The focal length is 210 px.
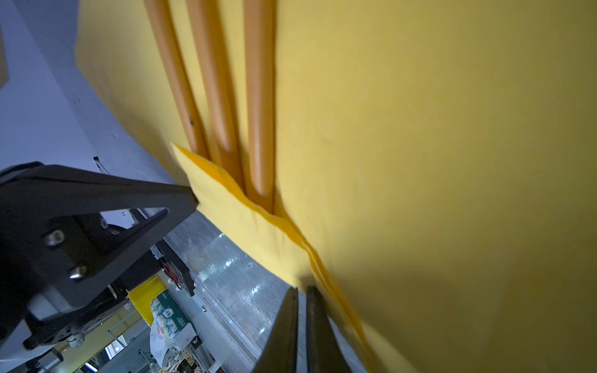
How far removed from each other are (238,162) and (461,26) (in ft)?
0.255

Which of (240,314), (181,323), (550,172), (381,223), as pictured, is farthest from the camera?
(181,323)

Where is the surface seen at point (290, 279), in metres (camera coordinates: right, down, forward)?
(-0.005, 0.043, 0.096)

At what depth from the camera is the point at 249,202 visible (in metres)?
0.088

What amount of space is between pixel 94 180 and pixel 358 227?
14.8cm

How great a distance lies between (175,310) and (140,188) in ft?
2.175

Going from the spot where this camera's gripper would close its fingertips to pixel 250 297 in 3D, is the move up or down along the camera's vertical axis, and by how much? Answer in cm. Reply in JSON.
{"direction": "down", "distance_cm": 3.6}

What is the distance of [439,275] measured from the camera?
5.5 cm

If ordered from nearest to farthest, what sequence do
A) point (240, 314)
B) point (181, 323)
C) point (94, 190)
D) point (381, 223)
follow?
point (381, 223), point (94, 190), point (240, 314), point (181, 323)

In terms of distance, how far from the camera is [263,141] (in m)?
0.067

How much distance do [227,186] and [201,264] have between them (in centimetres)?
17.5

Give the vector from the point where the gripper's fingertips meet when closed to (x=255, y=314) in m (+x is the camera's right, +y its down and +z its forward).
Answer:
(-0.037, 0.054, 0.079)

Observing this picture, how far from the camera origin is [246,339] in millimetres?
235

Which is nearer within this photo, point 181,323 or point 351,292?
point 351,292

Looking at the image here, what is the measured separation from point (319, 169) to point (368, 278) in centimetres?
3.9

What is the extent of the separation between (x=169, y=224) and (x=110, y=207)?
3.1cm

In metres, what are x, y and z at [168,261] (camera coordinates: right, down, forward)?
(-0.214, 0.123, 0.333)

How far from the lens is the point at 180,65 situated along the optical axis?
81 millimetres

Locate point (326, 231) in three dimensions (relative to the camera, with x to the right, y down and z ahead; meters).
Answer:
(0.009, 0.017, 0.071)

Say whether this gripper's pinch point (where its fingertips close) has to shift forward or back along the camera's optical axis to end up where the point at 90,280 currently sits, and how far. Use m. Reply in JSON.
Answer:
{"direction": "forward", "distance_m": 0.021}

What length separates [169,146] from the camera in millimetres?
128

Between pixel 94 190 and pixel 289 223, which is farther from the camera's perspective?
pixel 94 190

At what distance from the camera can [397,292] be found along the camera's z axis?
65 millimetres

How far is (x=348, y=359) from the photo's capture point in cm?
10.1

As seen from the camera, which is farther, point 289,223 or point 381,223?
point 289,223

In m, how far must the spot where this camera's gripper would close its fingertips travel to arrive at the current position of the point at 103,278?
0.116

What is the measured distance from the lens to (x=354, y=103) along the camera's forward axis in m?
0.044
